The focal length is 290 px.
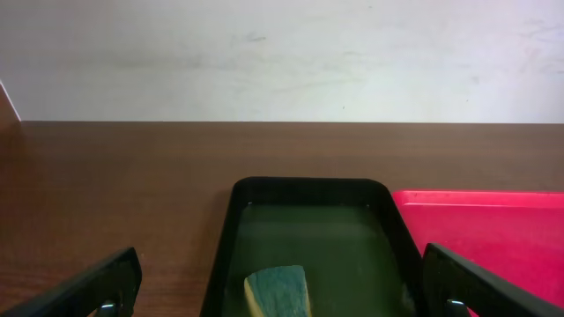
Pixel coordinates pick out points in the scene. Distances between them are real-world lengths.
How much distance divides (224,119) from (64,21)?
348mm

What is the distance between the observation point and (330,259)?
0.989 feet

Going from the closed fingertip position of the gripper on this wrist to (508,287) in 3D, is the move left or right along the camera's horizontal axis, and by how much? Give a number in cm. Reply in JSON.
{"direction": "right", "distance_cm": 5.2}

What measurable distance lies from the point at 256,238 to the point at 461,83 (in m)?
0.547

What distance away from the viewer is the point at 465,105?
0.621 metres

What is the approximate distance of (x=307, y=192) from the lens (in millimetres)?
373

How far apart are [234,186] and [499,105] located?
61.7 cm

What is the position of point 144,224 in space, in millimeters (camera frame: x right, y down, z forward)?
(-170, 80, 349)

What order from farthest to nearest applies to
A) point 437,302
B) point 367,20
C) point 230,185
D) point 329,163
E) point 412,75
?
point 412,75, point 367,20, point 329,163, point 230,185, point 437,302

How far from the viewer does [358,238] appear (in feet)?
1.077

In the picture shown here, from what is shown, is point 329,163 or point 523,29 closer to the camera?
point 329,163

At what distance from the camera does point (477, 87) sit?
0.601 metres

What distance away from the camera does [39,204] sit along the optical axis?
1.233 feet

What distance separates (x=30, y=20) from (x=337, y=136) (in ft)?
2.069

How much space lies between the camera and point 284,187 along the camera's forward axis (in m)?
0.371

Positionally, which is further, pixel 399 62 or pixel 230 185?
pixel 399 62

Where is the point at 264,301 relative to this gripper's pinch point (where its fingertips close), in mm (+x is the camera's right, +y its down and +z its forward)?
(-14, 82, 137)

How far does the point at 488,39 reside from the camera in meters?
0.553

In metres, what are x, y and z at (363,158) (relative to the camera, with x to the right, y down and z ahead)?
(0.141, -0.002, 0.502)

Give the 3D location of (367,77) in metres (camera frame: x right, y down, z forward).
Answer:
(0.175, -0.169, 0.592)

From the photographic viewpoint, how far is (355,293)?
267 mm

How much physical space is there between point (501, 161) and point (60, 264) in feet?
2.152

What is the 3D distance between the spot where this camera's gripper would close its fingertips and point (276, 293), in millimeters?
161

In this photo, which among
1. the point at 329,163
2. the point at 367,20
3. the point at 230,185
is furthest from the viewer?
the point at 367,20

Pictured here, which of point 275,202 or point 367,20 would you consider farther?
point 367,20

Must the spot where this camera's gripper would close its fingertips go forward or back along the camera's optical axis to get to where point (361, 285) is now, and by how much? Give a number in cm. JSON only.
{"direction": "forward", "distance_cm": 17.9}

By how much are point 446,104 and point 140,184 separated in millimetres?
621
